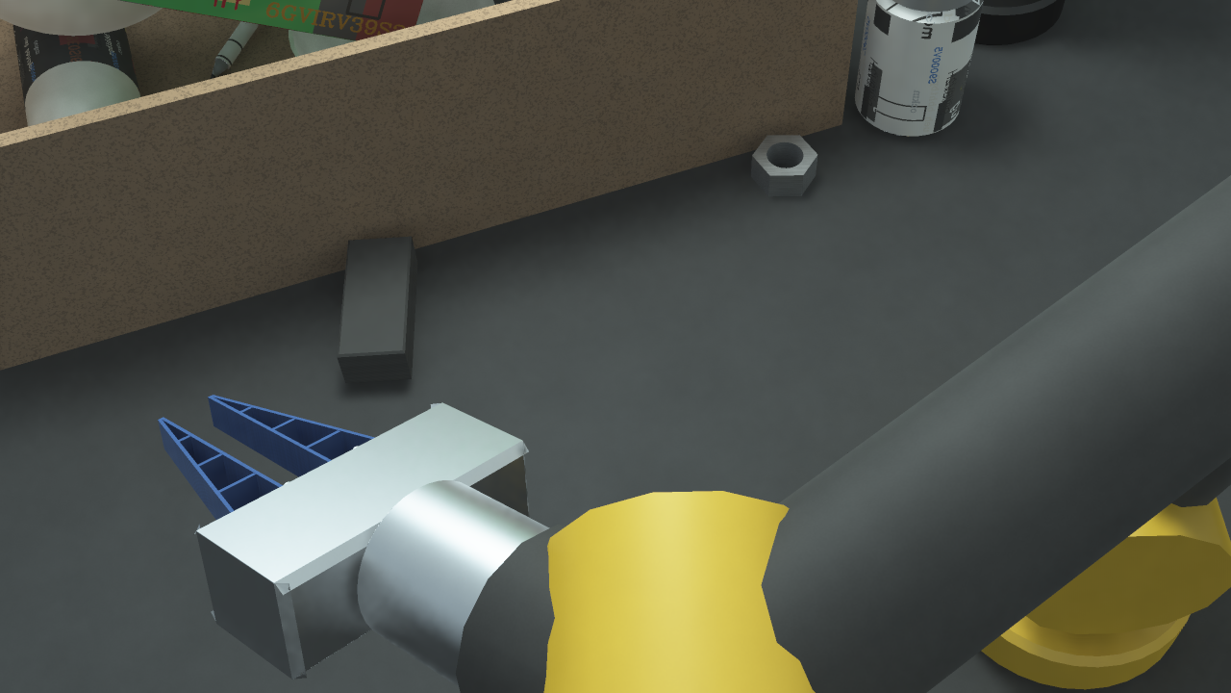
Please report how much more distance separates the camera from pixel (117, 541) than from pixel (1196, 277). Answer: about 0.339m
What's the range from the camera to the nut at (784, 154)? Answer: about 0.938m
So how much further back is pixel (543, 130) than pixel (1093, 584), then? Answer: about 0.234m
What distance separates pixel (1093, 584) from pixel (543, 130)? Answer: about 0.435m
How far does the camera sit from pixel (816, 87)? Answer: about 0.928m
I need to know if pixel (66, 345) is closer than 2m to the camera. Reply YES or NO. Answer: YES
